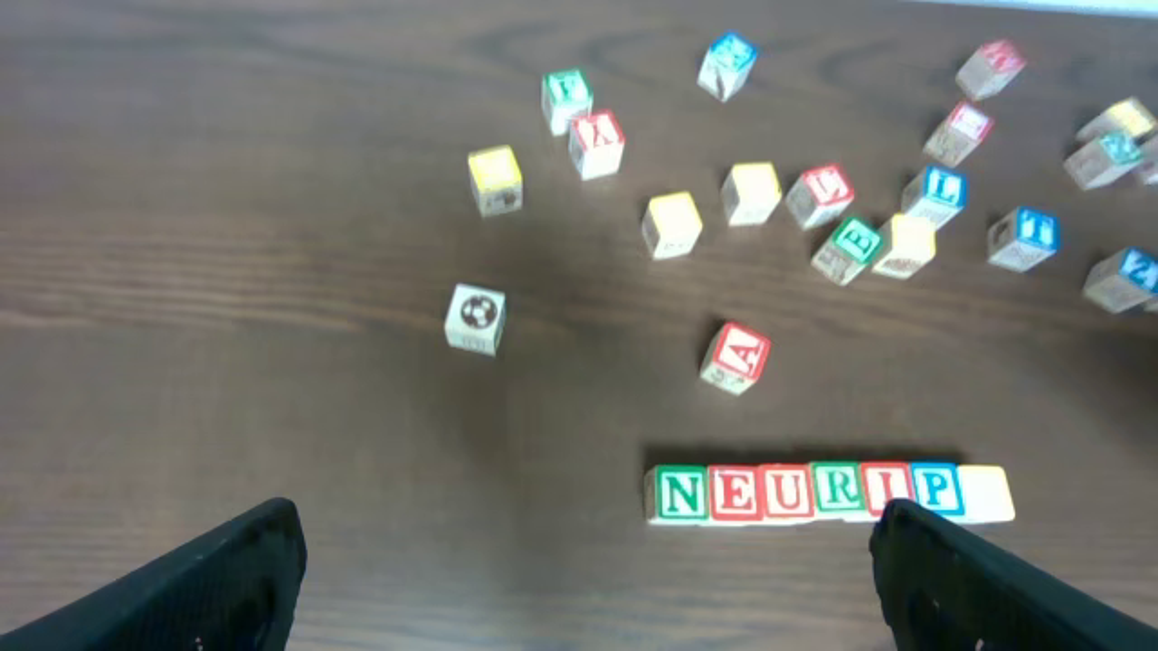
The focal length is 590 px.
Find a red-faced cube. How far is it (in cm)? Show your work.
Position in the image: (597, 134)
Endpoints: (588, 116), (606, 175)
Apparent size = sqrt((606 - 588)**2 + (175 - 116)**2) = 62 px
True size ~ 4.3 cm
Depth = focal length * true size / apparent size = 590 * 4.3 / 62 = 40.9 cm
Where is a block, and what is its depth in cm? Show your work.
Position in the image: (1026, 234)
Endpoints: (1024, 208), (1024, 270)
Apparent size = 270 - 208 = 62 px
True size ~ 4.5 cm
Depth = focal length * true size / apparent size = 590 * 4.5 / 62 = 42.8 cm
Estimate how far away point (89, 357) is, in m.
0.347
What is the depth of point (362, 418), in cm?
35.0
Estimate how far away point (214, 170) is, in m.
0.405
